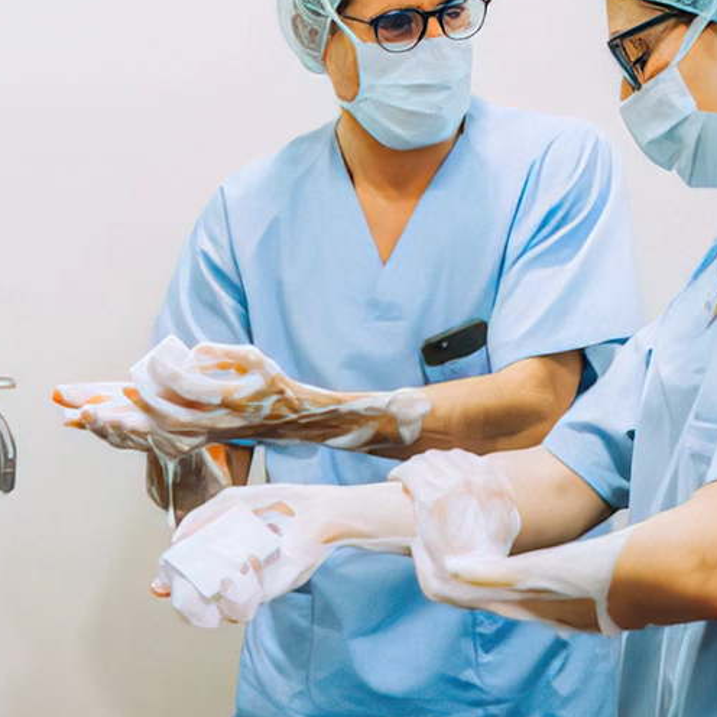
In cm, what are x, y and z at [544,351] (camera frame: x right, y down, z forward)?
(22, -1, 153)

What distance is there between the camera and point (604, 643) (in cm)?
158

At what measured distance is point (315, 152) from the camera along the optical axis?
1.67m

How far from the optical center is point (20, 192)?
186 centimetres

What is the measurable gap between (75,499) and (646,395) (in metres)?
0.98

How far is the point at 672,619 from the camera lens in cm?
101

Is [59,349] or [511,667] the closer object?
[511,667]

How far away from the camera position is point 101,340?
187cm

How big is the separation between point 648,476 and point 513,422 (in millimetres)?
348

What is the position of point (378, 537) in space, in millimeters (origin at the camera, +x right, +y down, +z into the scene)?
(19, 167, 1248)

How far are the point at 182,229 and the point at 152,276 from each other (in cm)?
8

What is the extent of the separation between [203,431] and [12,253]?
0.54 meters

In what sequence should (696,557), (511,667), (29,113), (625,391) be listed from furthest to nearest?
1. (29,113)
2. (511,667)
3. (625,391)
4. (696,557)

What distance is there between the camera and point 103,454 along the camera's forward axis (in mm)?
1902

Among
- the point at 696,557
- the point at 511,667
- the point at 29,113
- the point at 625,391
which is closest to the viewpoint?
the point at 696,557

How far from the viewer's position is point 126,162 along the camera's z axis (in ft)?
6.04

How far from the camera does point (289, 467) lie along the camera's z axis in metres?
1.61

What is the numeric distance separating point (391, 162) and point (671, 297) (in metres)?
0.44

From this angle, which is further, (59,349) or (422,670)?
(59,349)

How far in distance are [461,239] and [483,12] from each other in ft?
0.90

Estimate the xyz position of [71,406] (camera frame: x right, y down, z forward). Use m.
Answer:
(-0.32, 0.05, 1.52)

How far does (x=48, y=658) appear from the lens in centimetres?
193
